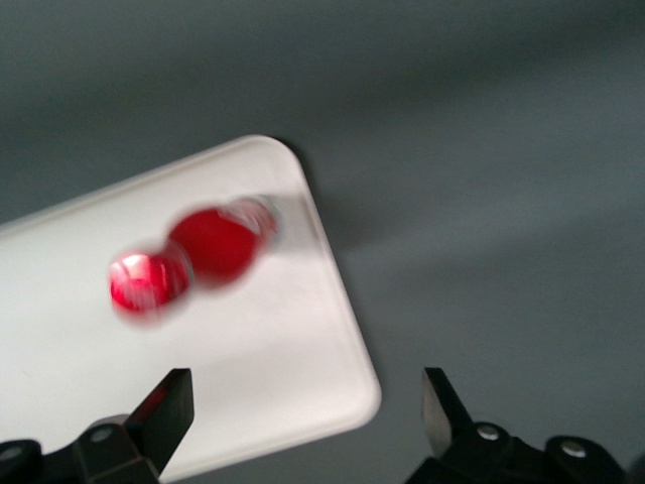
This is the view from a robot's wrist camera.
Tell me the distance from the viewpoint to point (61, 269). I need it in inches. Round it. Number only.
13
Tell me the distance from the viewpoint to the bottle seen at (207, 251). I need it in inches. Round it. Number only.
8
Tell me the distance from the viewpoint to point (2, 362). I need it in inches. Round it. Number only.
14
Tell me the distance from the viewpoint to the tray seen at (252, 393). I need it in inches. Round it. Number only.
14
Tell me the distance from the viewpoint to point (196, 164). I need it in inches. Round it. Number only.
13
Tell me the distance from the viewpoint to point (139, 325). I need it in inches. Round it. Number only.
14
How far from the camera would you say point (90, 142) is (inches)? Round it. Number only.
13
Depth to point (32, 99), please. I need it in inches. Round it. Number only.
12
